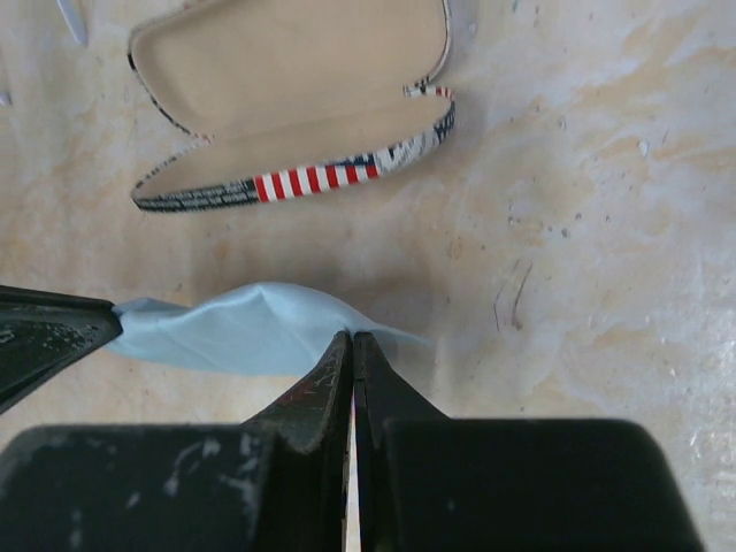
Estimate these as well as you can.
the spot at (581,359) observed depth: 6.8 inches
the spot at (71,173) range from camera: 12.5 inches
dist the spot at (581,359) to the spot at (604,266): 1.4 inches
